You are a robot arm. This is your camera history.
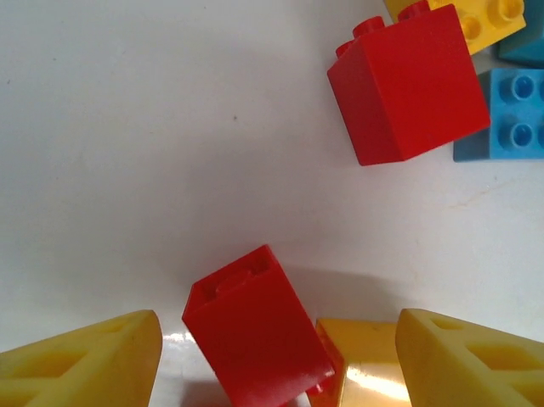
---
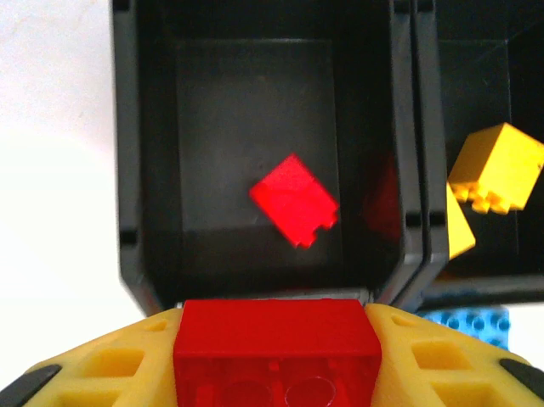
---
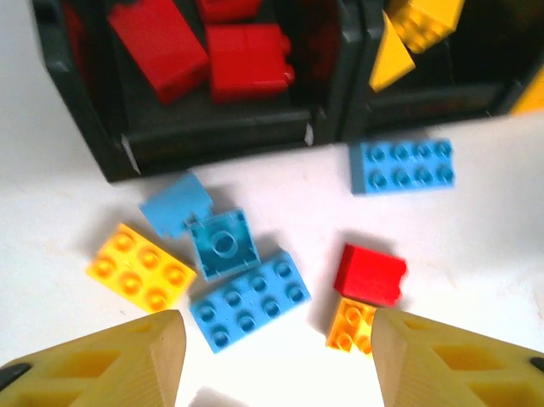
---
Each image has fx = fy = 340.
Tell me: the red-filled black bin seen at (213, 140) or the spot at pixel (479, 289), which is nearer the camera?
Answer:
red-filled black bin seen at (213, 140)
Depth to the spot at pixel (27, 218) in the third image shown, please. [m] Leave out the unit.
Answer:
0.181
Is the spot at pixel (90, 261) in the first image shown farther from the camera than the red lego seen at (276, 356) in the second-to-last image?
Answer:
Yes.
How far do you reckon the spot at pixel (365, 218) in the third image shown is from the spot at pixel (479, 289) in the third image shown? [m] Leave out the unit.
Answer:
0.107
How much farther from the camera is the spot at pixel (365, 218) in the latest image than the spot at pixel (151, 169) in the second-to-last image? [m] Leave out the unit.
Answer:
0.081
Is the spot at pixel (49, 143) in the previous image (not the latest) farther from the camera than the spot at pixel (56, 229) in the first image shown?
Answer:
Yes.
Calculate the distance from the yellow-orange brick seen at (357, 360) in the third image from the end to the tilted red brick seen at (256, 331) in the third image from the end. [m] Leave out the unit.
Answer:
0.033
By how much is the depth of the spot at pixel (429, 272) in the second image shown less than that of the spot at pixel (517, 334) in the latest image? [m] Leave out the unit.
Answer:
0.108
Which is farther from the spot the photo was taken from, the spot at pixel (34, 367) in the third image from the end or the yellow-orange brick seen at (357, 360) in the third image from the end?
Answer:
yellow-orange brick seen at (357, 360) in the third image from the end
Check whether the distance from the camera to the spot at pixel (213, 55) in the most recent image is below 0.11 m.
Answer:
No.
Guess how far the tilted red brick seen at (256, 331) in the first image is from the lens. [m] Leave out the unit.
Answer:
0.095
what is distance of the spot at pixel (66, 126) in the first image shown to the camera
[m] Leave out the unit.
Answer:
0.114
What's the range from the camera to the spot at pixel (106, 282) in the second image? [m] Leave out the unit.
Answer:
0.199
